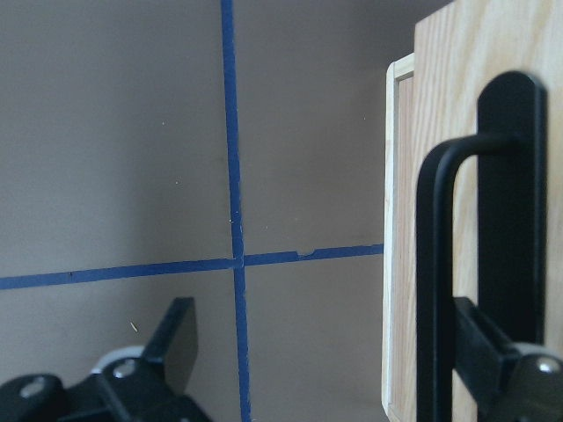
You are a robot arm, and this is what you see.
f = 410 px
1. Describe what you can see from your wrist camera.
A black handle is fixed to a light wooden panel on the right, with part of a dark gripper close to it. The rest of the view is a plain grey surface crossed by straight lines, and another dark part of the gripper shows at the bottom left.
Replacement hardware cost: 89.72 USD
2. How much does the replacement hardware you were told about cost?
The replacement hardware costs 89.72 USD.
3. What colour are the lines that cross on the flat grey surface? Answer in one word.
Blue
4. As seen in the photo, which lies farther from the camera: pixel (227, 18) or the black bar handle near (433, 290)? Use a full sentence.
Of pixel (227, 18) and the black bar handle near (433, 290), the one farther from the camera is pixel (227, 18).
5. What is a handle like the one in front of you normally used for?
It is normally gripped to pull something, such as a door or drawer, open or closed.
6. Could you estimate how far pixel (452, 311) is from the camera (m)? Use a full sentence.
Seen from the camera, pixel (452, 311) lies at a depth of 0.133 meters.
